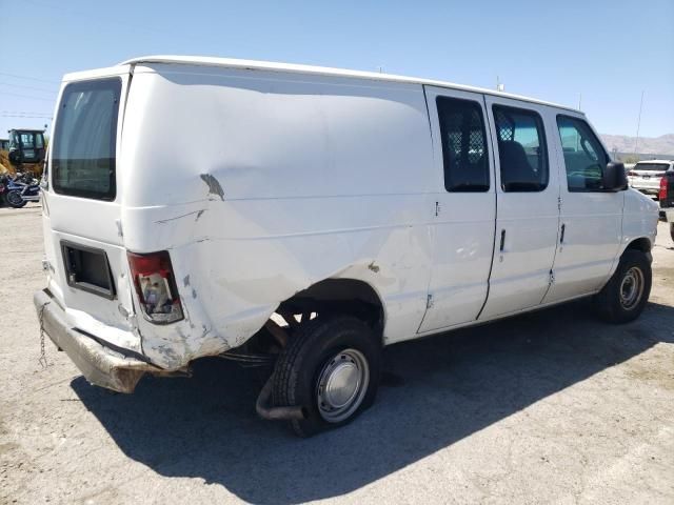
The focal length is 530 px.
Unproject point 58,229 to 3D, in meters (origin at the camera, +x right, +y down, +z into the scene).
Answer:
(-1.76, -0.14, 3.36)

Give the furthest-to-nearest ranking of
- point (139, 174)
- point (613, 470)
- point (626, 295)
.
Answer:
point (626, 295) → point (613, 470) → point (139, 174)

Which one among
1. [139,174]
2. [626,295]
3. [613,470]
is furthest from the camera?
[626,295]

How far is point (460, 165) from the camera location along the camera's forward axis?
3.92 meters

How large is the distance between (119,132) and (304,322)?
159cm

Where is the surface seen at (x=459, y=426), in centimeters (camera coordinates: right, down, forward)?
(84, 120, 366)

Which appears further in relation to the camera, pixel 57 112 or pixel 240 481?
pixel 57 112

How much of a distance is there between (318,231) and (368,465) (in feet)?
4.67

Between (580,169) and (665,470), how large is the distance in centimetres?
278

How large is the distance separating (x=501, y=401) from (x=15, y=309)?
536 cm

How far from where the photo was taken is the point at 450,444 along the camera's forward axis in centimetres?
344

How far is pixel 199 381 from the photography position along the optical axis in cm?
428

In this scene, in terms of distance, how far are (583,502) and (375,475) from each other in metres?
1.15

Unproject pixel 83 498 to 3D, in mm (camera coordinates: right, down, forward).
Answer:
(-1346, 1307, 2826)

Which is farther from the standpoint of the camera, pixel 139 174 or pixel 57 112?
pixel 57 112

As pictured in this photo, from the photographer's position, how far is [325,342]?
3.35 m

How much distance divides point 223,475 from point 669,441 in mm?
2921

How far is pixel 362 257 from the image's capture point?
3359 mm

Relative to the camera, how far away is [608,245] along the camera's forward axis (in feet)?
17.5

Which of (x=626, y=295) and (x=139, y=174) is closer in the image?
(x=139, y=174)

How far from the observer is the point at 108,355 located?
9.85 ft

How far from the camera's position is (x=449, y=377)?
177 inches

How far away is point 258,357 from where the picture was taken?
3.41 m
